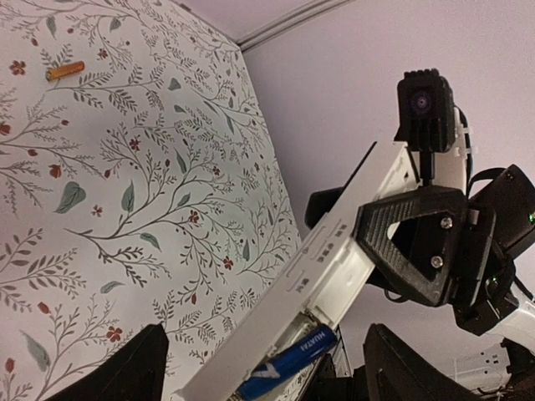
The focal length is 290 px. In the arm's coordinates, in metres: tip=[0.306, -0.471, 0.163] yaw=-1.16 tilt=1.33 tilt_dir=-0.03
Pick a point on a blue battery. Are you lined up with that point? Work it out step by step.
Blue battery: at (272, 373)
Going straight down, the gripper lands at: (266, 344)
Error right in the picture: about 0.003 m
Error up in the picture: about -0.011 m
Picture right, in the arm's axes = (cos(yaw), sin(yaw)) = (cos(-1.16), sin(-1.16)) = (0.399, -0.917)
Picture up, in the arm's axes = (-sin(yaw), cos(yaw)) = (0.917, 0.399)
Move = error right * picture right + error up * picture up = 0.003 * (0.399, -0.917) + (-0.011) * (0.917, 0.399) = (-0.009, -0.007) m
Target = tip + move = (0.306, -0.471) + (-0.009, -0.007) = (0.297, -0.478) m
Distance to move = sqrt((-0.009)^2 + (-0.007)^2) = 0.011 m
Lined up (within 0.02 m)? 0.011 < 0.02, so yes
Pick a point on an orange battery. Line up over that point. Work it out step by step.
Orange battery: at (58, 73)
Going straight down, the gripper lands at: (266, 344)
Error right in the picture: about -0.108 m
Error up in the picture: about 0.189 m
Picture right, in the arm's axes = (cos(yaw), sin(yaw)) = (cos(-1.16), sin(-1.16)) = (0.399, -0.917)
Picture up, in the arm's axes = (-sin(yaw), cos(yaw)) = (0.917, 0.399)
Move = error right * picture right + error up * picture up = -0.108 * (0.399, -0.917) + 0.189 * (0.917, 0.399) = (0.130, 0.174) m
Target = tip + move = (0.306, -0.471) + (0.130, 0.174) = (0.436, -0.297) m
Distance to move = sqrt(0.130^2 + 0.174^2) = 0.217 m
Lined up already (within 0.02 m)? 0.217 >= 0.02, so no
